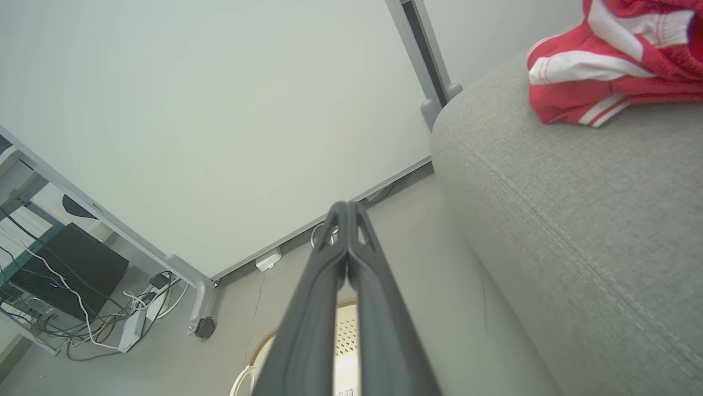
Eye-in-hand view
is the surface at <306, 56> behind the black box at <72, 269> depth-wise
True or false?
Answer: false
Distance of the surface at <551, 330> from the lens?
Answer: around 9 inches
Checking: how far is the surface at <171, 109> from my camera right now?
Answer: around 26 inches
Can you tell how far the surface at <128, 343> is from the camera?
Answer: around 42 inches
I need the actual distance from the surface at <171, 109> to the black box at <72, 269>, not the on-screen one.
Answer: around 59 inches
